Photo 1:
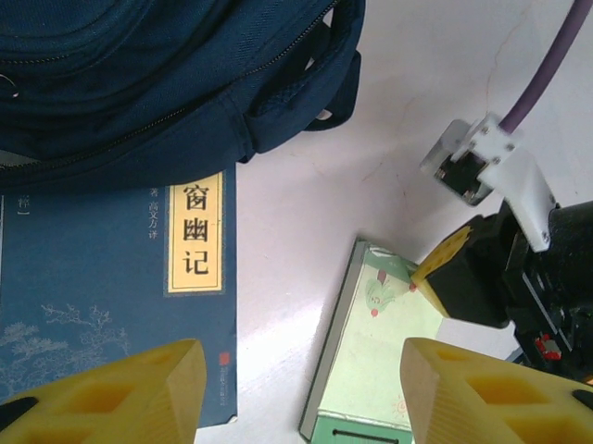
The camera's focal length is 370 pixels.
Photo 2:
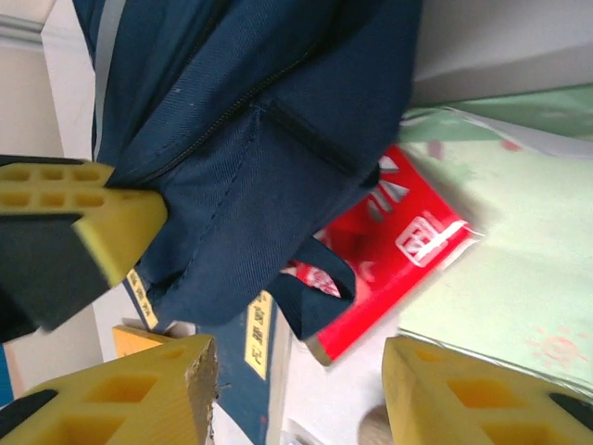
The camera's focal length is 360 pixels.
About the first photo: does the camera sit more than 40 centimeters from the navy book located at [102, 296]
No.
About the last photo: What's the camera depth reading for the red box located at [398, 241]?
About 18.9 centimeters.
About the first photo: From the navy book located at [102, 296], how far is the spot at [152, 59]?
About 12.3 centimeters.
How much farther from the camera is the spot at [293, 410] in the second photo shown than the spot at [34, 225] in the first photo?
12.2 centimeters.
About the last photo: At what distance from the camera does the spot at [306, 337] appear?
About 20.5 centimeters.
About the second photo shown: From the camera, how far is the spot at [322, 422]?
About 27.9 centimeters.
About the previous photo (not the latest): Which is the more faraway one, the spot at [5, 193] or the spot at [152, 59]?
The spot at [5, 193].
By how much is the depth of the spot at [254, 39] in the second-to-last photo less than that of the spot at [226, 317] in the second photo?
2.4 centimeters.
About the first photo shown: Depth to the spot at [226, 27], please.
About 14.4 centimeters.
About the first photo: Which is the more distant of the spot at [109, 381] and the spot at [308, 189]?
The spot at [308, 189].
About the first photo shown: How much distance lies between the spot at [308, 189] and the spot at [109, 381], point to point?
About 20.1 centimeters.
